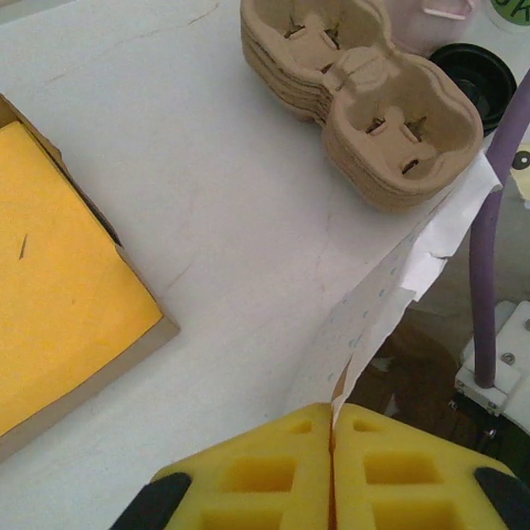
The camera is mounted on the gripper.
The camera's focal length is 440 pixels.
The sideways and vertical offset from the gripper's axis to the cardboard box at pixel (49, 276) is 19.8 cm to the left and 6.8 cm down.
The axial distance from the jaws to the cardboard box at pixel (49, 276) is 20.0 cm.
